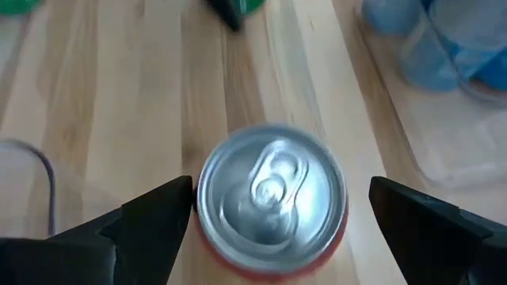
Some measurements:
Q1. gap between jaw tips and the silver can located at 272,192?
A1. 1.6 cm

